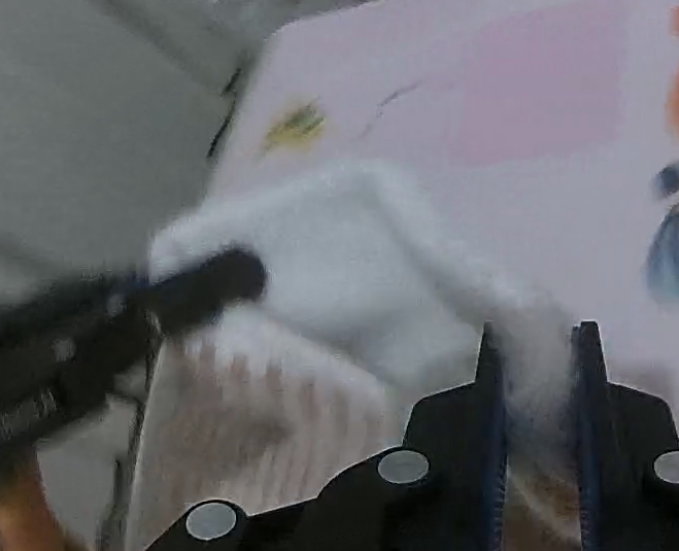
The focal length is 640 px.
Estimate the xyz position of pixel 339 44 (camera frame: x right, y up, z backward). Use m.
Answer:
(-0.006, 0.165, -0.439)

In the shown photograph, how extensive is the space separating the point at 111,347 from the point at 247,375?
0.175 meters

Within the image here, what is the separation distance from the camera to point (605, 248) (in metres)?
0.238

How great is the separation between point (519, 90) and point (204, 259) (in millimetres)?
196

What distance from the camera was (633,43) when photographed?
26.4 cm

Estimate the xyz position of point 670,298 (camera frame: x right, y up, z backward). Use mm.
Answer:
(120, -10, -208)

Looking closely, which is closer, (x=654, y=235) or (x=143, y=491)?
(x=654, y=235)

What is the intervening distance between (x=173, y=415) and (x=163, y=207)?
1160 millimetres

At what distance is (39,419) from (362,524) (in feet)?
0.362

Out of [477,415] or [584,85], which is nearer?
[477,415]

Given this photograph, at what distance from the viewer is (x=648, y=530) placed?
0.226ft

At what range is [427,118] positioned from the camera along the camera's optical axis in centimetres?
34.9

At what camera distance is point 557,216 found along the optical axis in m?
0.263

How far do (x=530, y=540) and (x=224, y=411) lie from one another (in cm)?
19.2

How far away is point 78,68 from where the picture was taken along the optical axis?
4.213 feet

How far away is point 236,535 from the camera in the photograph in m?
0.077

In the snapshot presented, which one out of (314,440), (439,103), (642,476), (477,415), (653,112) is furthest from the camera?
(439,103)

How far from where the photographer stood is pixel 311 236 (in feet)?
0.677

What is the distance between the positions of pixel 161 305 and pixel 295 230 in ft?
0.170

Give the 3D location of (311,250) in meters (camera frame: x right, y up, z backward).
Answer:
(-0.009, 0.008, -0.207)

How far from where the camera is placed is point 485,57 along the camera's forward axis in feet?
1.092

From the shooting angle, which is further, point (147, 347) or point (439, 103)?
point (439, 103)

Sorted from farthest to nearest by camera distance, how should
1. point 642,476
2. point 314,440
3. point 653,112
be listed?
point 314,440
point 653,112
point 642,476
